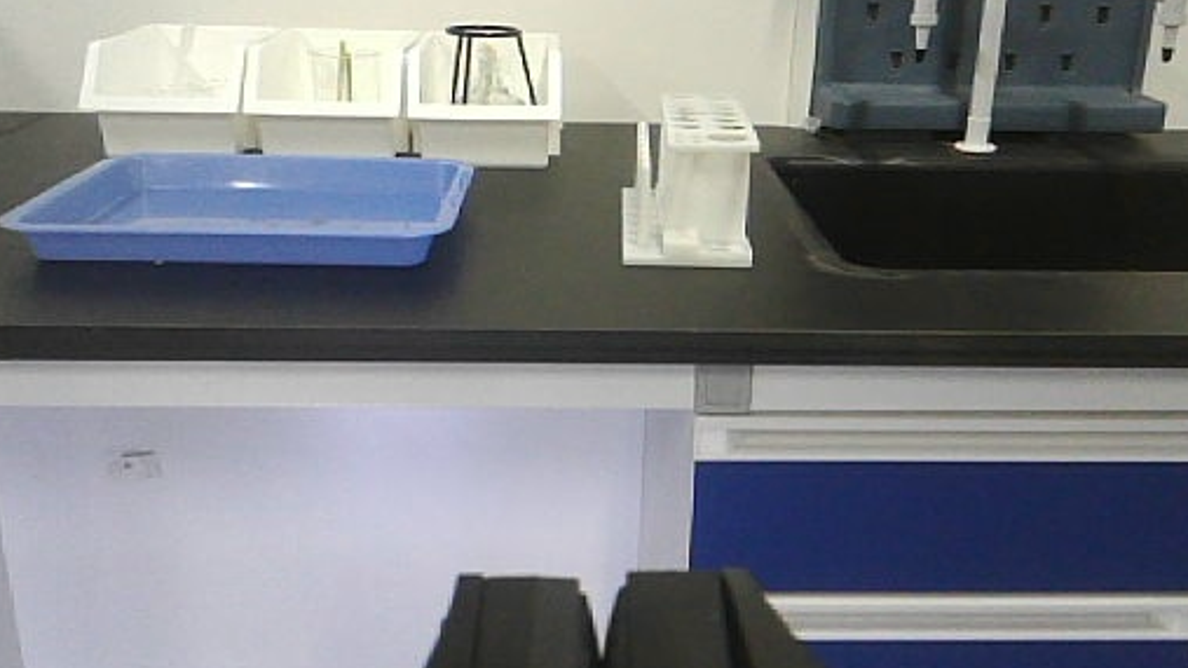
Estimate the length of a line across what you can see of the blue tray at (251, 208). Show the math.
Physical size ≈ 33.2 cm
Endpoints: (22, 205), (458, 212)
Apparent size = √((458 - 22)² + (212 - 205)²) = 436 px
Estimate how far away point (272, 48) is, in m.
1.222
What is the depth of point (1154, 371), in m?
0.785
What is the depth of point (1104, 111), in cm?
133.1
